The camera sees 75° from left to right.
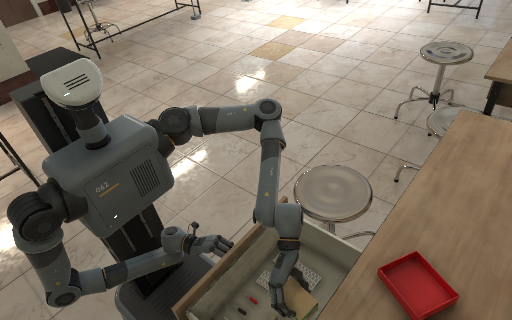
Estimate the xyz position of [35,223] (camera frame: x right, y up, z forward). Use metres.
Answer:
(-0.520, -0.150, 0.795)

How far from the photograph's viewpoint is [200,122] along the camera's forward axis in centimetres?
102.0

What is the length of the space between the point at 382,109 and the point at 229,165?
1342 millimetres

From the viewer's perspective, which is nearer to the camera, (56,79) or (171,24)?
(56,79)

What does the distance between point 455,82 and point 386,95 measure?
0.623m

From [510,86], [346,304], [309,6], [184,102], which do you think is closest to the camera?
[346,304]

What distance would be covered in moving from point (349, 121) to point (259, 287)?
1.891 metres

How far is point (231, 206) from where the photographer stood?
7.029 ft

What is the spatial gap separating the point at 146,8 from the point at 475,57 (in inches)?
200.10

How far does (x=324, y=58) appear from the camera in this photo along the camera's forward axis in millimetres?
3585

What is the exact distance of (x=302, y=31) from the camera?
166.62 inches

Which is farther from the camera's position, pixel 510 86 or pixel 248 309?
pixel 510 86

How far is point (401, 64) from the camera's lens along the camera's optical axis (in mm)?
3289

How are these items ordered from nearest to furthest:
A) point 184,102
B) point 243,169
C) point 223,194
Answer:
1. point 223,194
2. point 243,169
3. point 184,102

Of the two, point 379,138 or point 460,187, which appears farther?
point 379,138

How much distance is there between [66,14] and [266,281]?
22.684ft

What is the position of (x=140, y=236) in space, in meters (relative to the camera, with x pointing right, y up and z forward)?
(-0.451, -0.299, 1.317)

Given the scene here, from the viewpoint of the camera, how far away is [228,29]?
4.598m

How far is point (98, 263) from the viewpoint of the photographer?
1930 mm

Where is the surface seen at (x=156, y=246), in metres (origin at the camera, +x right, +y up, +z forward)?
(-0.415, -0.361, 1.407)

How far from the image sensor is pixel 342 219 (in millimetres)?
1307

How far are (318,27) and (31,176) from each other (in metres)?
3.531

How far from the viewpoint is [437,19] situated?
402.2cm
